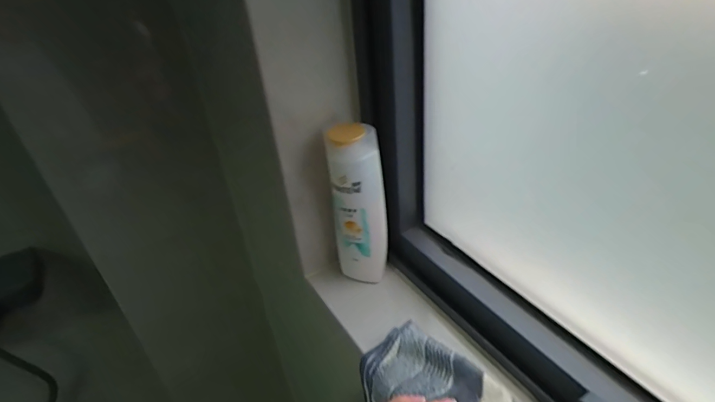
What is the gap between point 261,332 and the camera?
1.22 meters

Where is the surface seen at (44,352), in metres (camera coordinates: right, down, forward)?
(-0.773, 0.376, 1.038)

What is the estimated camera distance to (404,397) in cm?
41.2

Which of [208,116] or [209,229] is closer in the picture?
[208,116]

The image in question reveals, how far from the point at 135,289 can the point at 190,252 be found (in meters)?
0.17

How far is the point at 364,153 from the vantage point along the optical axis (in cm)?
45.6

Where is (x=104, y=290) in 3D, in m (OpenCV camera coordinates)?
(-0.612, 0.217, 1.017)

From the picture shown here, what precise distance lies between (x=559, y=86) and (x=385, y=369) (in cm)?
36.2

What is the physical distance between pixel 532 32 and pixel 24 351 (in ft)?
4.16

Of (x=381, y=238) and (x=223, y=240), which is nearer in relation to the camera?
(x=381, y=238)

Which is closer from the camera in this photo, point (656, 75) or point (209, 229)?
point (656, 75)

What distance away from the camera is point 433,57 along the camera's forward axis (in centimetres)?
43.2

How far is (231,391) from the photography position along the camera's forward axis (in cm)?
122.2

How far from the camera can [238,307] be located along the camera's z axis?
117.0 centimetres

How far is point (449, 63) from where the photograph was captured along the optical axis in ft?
1.44

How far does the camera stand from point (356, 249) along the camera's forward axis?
533 mm

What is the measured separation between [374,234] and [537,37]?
283 millimetres

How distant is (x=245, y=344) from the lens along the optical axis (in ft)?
3.98

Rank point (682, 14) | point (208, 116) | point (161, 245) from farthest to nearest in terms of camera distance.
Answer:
point (161, 245)
point (208, 116)
point (682, 14)

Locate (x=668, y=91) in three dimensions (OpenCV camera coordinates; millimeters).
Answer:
(346, -122, 467)

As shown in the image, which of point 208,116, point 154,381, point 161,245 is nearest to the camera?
point 208,116

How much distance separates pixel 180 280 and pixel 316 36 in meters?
0.76

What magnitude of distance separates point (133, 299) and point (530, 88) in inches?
40.44
